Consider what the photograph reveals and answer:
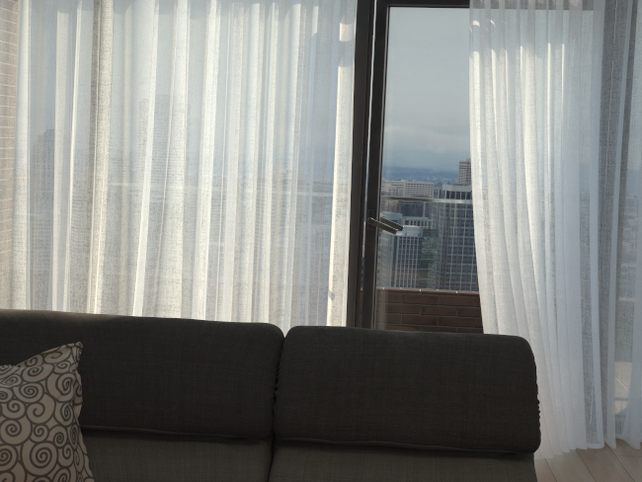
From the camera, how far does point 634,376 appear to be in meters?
3.70

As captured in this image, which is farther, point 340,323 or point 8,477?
point 340,323

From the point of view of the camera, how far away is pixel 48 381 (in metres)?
2.08

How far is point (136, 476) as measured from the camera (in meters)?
2.12

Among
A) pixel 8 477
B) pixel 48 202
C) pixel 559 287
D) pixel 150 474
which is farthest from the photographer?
pixel 48 202

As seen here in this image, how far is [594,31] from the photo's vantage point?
3.54 metres

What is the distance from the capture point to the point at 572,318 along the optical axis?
3.63m

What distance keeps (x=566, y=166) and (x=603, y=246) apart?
386mm

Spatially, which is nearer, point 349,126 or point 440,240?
point 349,126

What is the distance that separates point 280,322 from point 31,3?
1.74 meters

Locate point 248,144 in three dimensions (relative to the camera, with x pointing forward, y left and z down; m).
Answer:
(3.86, 0.32, -0.42)

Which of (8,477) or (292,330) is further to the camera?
(292,330)

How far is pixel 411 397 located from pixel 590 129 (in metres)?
1.91

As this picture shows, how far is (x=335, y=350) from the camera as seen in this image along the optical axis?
2.23 meters

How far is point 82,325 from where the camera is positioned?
231cm

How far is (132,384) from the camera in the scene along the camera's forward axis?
2178 millimetres

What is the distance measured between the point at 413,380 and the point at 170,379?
0.59 metres

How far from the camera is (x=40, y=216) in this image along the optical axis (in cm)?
392

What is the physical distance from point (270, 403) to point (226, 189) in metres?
1.75

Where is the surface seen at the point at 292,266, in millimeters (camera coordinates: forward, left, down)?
(3772, 119, 106)

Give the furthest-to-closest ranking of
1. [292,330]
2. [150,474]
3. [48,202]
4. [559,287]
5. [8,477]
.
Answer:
[48,202] → [559,287] → [292,330] → [150,474] → [8,477]

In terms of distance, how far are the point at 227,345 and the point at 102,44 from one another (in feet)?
6.89

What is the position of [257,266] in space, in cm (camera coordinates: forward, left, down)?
(383, 27, 11)
